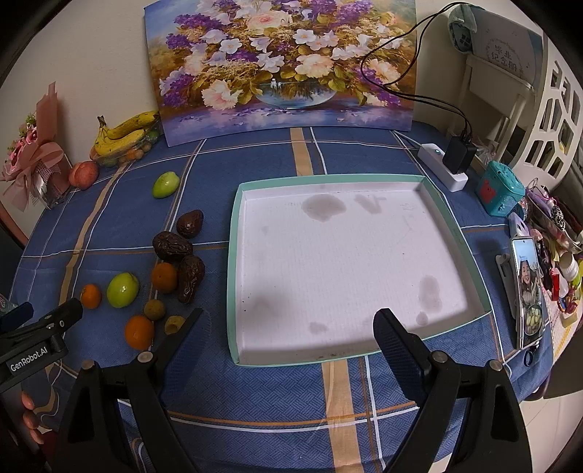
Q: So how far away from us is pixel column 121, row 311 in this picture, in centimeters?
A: 22.4cm
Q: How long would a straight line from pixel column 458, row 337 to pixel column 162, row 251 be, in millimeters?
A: 376mm
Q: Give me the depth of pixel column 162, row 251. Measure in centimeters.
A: 24.6cm
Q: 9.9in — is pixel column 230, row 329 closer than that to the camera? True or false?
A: true
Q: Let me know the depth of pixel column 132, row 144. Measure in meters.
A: 0.386m
